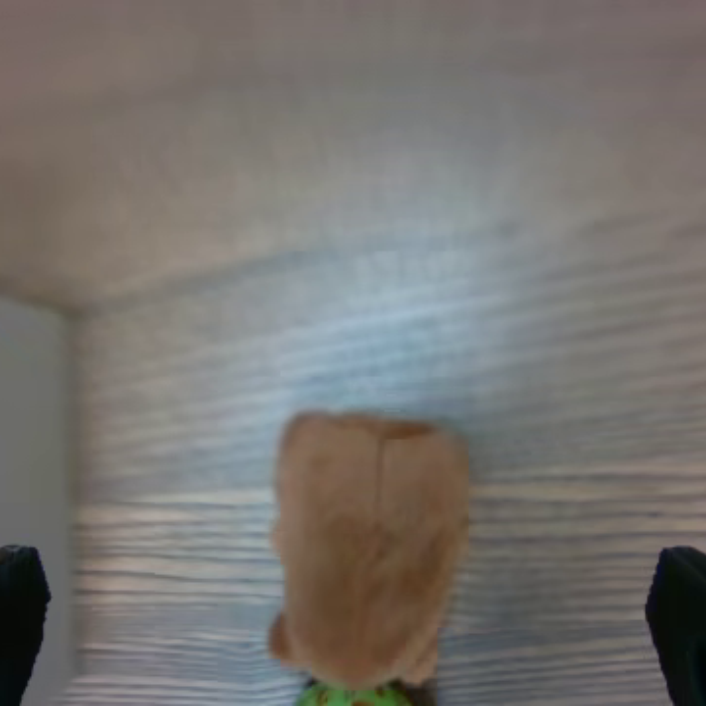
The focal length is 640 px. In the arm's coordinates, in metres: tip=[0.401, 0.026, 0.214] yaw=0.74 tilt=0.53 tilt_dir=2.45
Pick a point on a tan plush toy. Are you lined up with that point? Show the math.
Tan plush toy: pixel (371, 481)
Spot straight below the gripper: (371, 483)
Error right in the picture: about 0.001 m
Error up in the picture: about 0.001 m
Picture right, in the arm's axes = (cos(yaw), sin(yaw)) = (cos(0.74), sin(0.74)) = (0.738, 0.674)
Picture up, in the arm's axes = (-sin(yaw), cos(yaw)) = (-0.674, 0.738)
Move = error right * picture right + error up * picture up = 0.001 * (0.738, 0.674) + 0.001 * (-0.674, 0.738) = (0.000, 0.001) m
Target = tip + move = (0.401, 0.026) + (0.000, 0.001) = (0.401, 0.027) m
Distance to move = sqrt(0.000^2 + 0.001^2) = 0.001 m
Lined up (within 0.02 m)? 0.001 < 0.02, so yes
